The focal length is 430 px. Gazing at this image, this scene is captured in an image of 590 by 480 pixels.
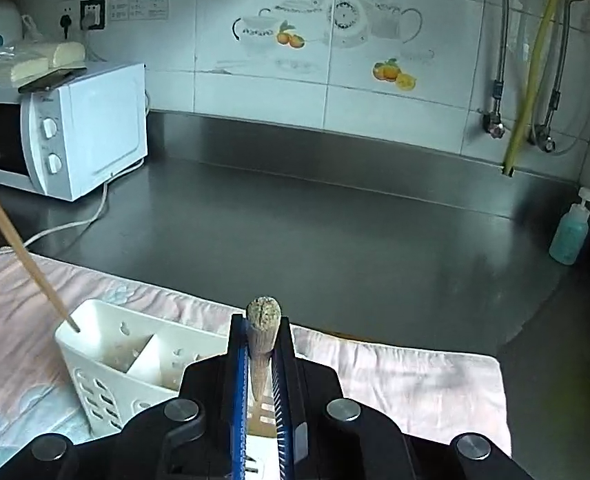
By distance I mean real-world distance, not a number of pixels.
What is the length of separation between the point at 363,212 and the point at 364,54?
0.35m

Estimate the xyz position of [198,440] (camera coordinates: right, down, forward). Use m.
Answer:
(-0.017, 0.036, 0.069)

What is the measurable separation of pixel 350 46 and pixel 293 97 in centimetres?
18.3

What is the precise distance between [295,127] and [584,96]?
0.71 metres

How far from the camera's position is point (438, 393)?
0.46 meters

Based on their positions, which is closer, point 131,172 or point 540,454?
point 540,454

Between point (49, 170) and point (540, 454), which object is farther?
point (49, 170)

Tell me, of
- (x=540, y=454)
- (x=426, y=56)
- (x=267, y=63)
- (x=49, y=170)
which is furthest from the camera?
(x=267, y=63)

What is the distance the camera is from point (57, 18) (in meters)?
0.95

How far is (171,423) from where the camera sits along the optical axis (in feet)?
0.22

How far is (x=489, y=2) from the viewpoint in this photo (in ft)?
2.45

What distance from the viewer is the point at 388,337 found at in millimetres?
566

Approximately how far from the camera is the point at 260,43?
2.974 feet

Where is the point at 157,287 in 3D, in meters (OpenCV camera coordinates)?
(-0.196, 0.070, 0.584)

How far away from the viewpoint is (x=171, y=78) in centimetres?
98.9

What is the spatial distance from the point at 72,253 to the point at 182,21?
2.054 ft

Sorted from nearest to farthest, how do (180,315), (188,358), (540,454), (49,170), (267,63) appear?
1. (188,358)
2. (540,454)
3. (180,315)
4. (49,170)
5. (267,63)

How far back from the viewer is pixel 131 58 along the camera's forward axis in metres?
0.98

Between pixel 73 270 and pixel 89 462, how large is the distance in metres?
0.61

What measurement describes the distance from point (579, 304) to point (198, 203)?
0.78 meters

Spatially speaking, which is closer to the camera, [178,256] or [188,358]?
[188,358]

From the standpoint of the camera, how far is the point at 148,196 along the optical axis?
0.86 meters

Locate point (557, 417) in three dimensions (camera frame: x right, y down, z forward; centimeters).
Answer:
(34.9, 23.3, 44.4)
